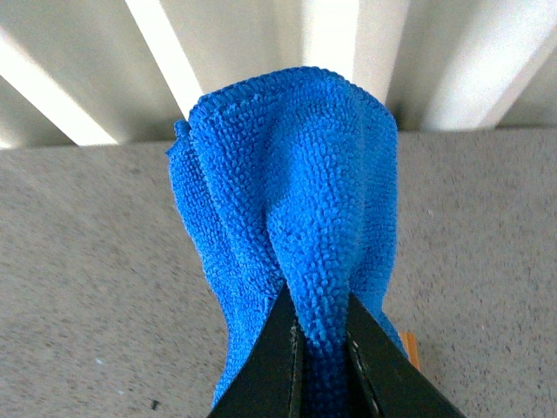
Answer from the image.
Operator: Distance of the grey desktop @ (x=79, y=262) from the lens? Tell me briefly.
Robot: The scene depth at the grey desktop @ (x=79, y=262) is 36.2 cm.
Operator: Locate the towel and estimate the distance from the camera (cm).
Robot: (x=287, y=200), 8.7 cm
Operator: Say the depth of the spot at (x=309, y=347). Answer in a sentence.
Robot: From the lens, the spot at (x=309, y=347) is about 7.1 cm away.
